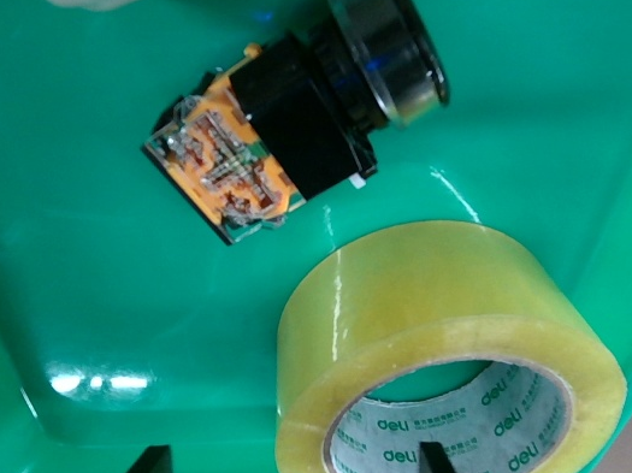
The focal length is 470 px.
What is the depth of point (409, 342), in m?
0.123
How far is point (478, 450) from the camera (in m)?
0.185
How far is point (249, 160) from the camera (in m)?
0.108
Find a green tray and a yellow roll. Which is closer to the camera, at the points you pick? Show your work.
Green tray: pixel (104, 330), depth ≈ 16.7 cm
Yellow roll: pixel (414, 296), depth ≈ 13.0 cm
Depths: 13.0 < 16.7
Closer: yellow roll
